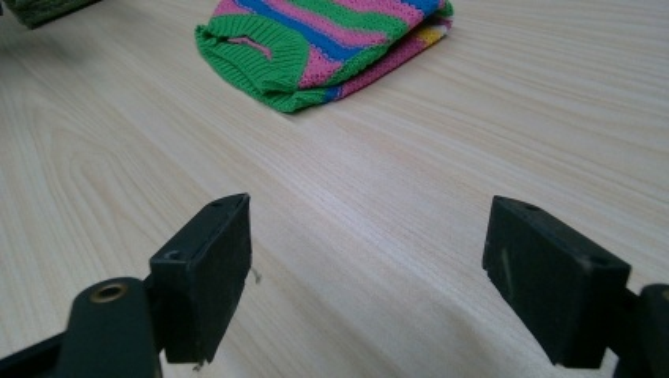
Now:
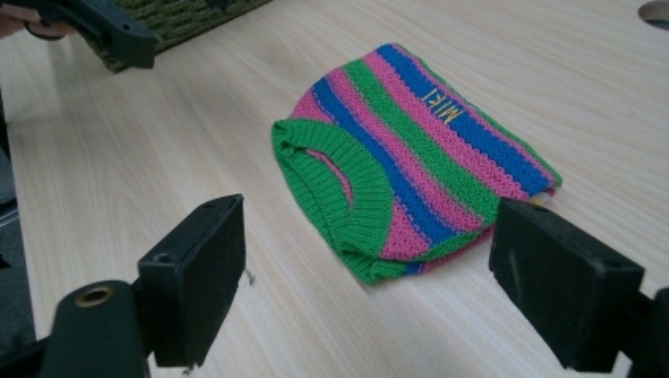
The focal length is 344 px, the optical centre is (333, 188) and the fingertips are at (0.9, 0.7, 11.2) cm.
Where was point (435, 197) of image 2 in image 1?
[345, 37]
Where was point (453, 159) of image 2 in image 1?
[359, 11]
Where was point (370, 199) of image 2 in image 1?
[287, 54]
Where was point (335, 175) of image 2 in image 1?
[256, 48]
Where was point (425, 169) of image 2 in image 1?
[336, 24]
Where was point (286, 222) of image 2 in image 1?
[213, 93]
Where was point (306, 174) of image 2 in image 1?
[230, 55]
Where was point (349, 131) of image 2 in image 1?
[266, 16]
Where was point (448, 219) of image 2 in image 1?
[357, 44]
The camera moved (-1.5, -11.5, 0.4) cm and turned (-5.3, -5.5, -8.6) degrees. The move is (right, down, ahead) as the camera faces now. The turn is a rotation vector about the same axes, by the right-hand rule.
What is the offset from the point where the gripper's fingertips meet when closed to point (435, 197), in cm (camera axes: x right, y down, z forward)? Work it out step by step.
In image 1: (345, 37)
Lens distortion: small
With the camera's turn undone = (345, 37) rotated by (5.3, 5.5, 8.6) degrees = (406, 2)
Disparity in y = 2 − 197 = -195 px
Pixels from centre = 2 − 188 = -186 px
Depth = (focal length × move down − pixels from centre × move ahead) ÷ disparity = (344 × (-11.5) − (-186) × 0.4) ÷ (-195) = (-3956 − (-74.4)) ÷ (-195) = -3881.6 ÷ (-195) = 19.9 cm
Right of the camera = (x − centre x) × depth ÷ focal length = (435 − 333) × 19.9 ÷ 344 = 5.9 cm
Down from the camera = (y − centre y) × depth ÷ focal length = (197 − 188) × 19.9 ÷ 344 = 0.5 cm
From the fingertips = (right, down, depth) − fingertips = (5.9, 0.5, 19.9) − (0.9, 0.7, 11.2) = (5.0, -0.2, 8.7) cm
Would the fingertips close on that exact spot? no
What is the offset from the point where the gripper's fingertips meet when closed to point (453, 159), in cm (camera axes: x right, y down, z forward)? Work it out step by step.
In image 1: (359, 11)
Lens distortion: small
With the camera's turn undone = (359, 11) rotated by (5.3, 5.5, 8.6) degrees = (426, -26)
Disparity in y = -26 − 159 = -185 px
Pixels from centre = -26 − 188 = -214 px
Depth = (focal length × move down − pixels from centre × move ahead) ÷ disparity = (344 × (-11.5) − (-214) × 0.4) ÷ (-185) = (-3956 − (-85.6)) ÷ (-185) = -3870.4 ÷ (-185) = 20.9 cm
Right of the camera = (x − centre x) × depth ÷ focal length = (453 − 333) × 20.9 ÷ 344 = 7.3 cm
Down from the camera = (y − centre y) × depth ÷ focal length = (159 − 188) × 20.9 ÷ 344 = -1.8 cm
From the fingertips = (right, down, depth) − fingertips = (7.3, -1.8, 20.9) − (0.9, 0.7, 11.2) = (6.4, -2.5, 9.7) cm
Would the fingertips close on that exact spot? no
